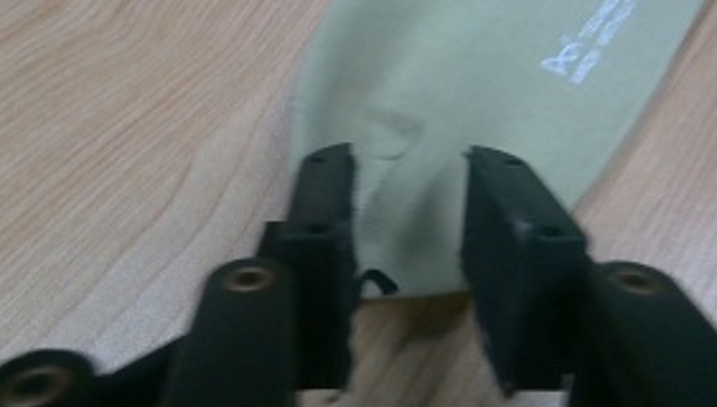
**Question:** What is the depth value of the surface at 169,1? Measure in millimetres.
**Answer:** 144 millimetres.

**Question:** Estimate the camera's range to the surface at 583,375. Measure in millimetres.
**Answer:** 72 millimetres.

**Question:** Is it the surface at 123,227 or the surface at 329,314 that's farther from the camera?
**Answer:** The surface at 123,227.

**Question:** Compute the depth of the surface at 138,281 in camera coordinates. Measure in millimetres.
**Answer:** 116 millimetres.

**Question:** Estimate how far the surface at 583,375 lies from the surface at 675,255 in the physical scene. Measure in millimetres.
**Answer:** 56 millimetres.

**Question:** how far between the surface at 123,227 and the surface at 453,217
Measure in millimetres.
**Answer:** 72 millimetres.

